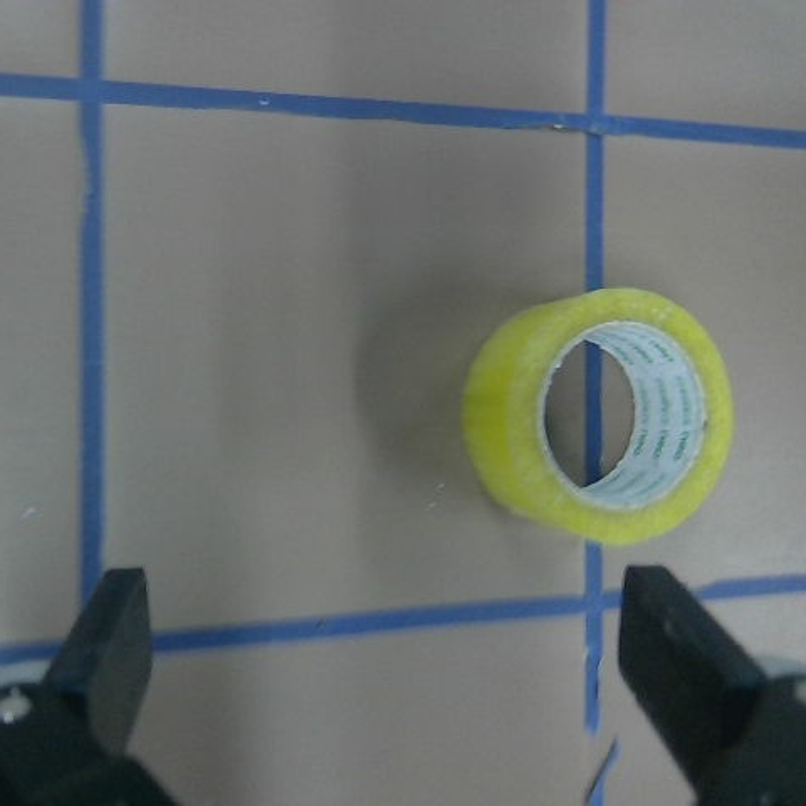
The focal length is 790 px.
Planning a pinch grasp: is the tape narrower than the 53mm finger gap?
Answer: Nope
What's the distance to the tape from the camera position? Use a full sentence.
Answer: The z-distance from the camera to the tape is 362mm.
